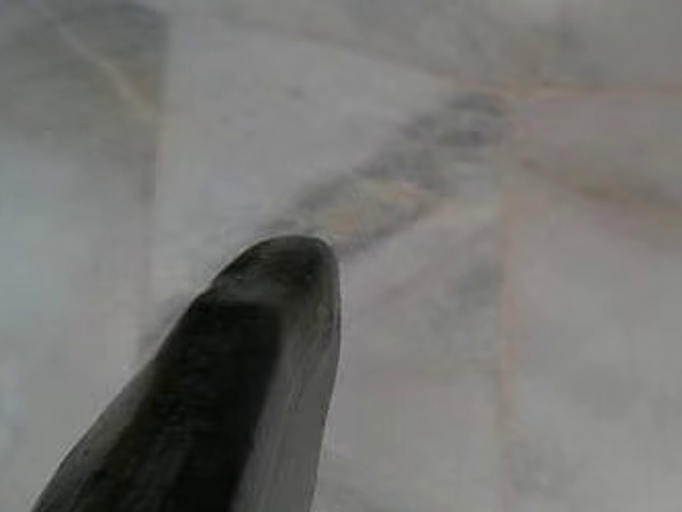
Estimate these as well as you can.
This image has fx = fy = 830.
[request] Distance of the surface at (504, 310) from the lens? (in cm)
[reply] 69.9
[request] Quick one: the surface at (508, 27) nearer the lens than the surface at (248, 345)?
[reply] No
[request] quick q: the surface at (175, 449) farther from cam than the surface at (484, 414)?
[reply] No
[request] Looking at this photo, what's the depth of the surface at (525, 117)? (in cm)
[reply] 74.6
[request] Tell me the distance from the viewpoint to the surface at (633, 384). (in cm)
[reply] 67.1
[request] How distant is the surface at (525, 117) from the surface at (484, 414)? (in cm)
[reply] 26.6
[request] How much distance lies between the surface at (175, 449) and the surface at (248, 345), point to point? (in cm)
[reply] 1.1
